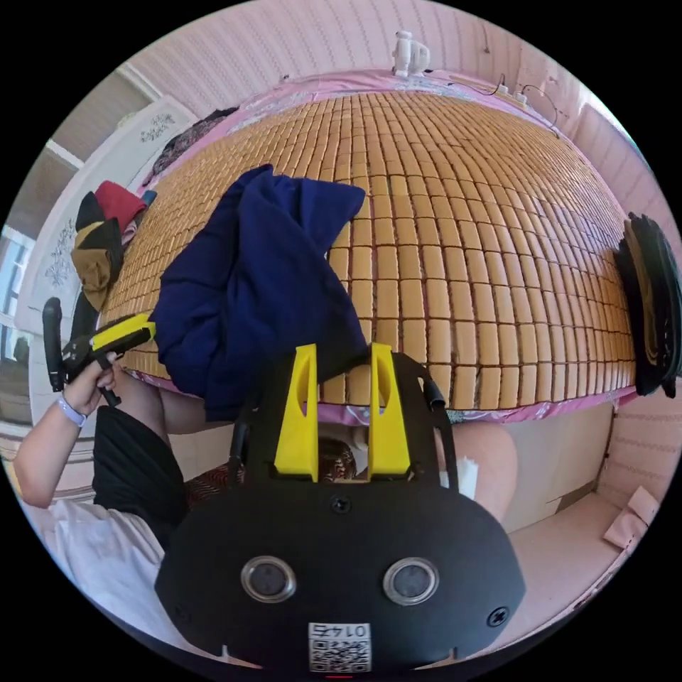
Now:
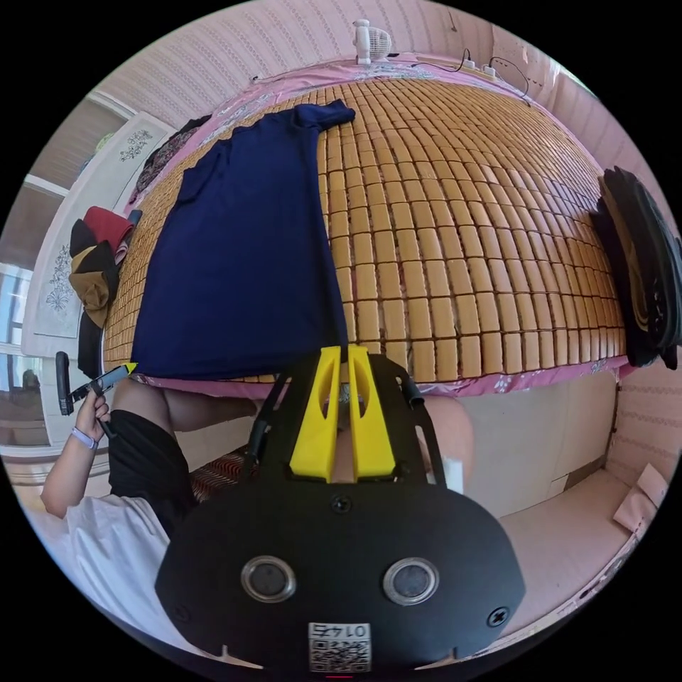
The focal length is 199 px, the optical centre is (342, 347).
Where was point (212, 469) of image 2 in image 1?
[210, 482]
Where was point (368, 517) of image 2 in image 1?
on the gripper
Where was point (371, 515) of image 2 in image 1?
on the gripper
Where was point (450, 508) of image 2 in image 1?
on the gripper
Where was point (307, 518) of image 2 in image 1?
on the gripper
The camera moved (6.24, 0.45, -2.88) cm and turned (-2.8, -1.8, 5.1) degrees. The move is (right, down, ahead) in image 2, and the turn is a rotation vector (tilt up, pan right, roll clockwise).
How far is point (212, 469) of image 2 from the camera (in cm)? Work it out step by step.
Match in image 1: (210, 482)
Lens distortion: too large to triangulate
Estimated depth ≈ 36.5 cm
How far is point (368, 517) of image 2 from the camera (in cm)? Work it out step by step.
Match in image 1: it moves with the camera, so can't triangulate
Estimated depth ≈ 4.0 cm
